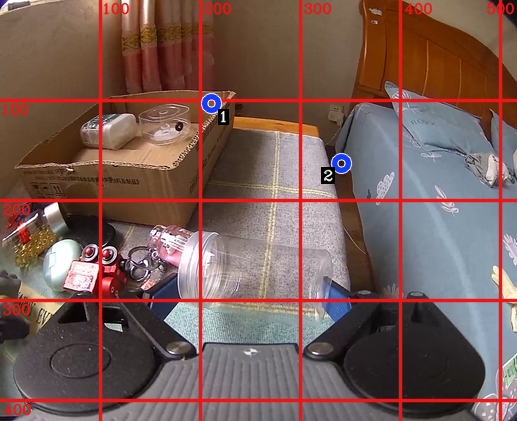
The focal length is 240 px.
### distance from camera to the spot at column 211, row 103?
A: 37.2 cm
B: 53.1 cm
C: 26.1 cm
A

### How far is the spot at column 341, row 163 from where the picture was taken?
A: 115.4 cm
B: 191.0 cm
A

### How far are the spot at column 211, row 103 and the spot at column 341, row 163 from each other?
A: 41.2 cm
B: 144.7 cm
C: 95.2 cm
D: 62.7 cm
C

